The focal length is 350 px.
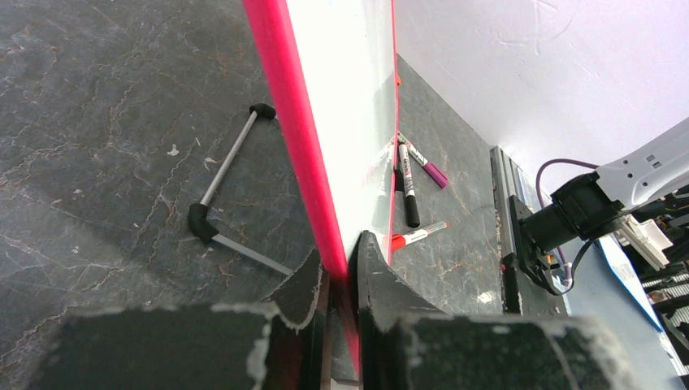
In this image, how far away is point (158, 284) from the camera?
18.5 centimetres

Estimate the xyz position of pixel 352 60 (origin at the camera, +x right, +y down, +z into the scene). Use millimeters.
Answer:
(1, -50, 130)

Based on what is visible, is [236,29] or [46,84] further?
[236,29]

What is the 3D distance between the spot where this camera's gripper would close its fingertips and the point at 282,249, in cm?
11.4

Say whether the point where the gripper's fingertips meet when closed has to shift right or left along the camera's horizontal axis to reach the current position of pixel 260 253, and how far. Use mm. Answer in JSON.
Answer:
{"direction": "left", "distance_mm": 59}

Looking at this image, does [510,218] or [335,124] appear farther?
[510,218]

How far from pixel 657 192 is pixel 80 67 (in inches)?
23.98

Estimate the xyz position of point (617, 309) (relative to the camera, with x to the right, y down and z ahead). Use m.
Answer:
(0.528, 0.223, 0.690)

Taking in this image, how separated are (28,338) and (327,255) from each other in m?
0.140

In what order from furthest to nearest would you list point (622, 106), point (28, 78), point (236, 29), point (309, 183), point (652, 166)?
point (622, 106)
point (652, 166)
point (236, 29)
point (28, 78)
point (309, 183)

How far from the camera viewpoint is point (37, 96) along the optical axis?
0.657 feet

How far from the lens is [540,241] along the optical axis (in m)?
0.552

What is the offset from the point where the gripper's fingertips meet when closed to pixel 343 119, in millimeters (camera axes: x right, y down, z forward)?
(0, -42, -42)

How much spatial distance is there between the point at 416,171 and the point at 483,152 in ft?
1.077

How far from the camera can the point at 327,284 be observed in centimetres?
9.3

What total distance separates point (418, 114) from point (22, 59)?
0.502 m

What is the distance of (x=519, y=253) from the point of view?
1.694 ft

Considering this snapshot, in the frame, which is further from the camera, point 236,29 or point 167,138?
point 236,29

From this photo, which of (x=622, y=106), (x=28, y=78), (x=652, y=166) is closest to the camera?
(x=28, y=78)

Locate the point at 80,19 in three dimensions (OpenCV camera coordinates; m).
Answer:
(-0.193, -0.127, 0.250)

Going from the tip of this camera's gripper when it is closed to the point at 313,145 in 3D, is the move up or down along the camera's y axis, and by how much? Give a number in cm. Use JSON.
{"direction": "up", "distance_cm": 2.9}

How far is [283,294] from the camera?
0.277 ft

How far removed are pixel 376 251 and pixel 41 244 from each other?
15.9 cm

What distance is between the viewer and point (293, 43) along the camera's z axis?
0.213ft

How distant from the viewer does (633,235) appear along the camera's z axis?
126.1 cm

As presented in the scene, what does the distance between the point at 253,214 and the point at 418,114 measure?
1.358 feet

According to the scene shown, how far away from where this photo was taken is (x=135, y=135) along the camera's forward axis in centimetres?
22.6
